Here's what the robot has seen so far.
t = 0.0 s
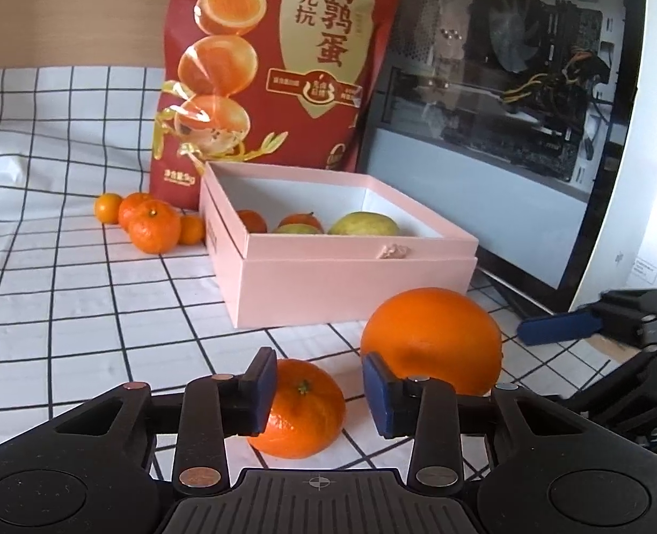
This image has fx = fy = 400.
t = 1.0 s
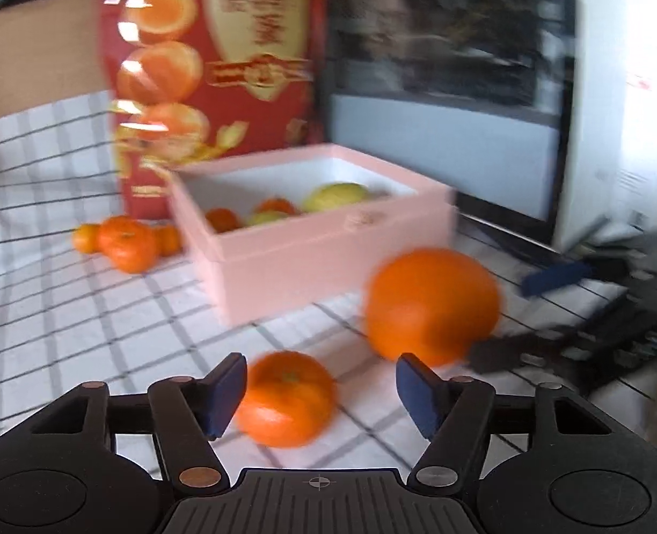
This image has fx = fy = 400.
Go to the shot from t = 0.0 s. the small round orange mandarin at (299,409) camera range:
6 inches
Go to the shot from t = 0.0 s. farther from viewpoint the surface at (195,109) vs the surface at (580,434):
the surface at (195,109)
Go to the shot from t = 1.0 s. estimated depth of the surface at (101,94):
16 inches
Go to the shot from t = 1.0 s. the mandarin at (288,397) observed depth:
7 inches
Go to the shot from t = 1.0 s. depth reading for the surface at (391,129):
17 inches
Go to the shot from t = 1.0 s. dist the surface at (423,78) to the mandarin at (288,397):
16 inches
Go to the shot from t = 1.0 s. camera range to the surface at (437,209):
12 inches
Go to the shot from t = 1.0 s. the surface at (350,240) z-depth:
11 inches
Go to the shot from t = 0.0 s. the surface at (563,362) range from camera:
11 inches
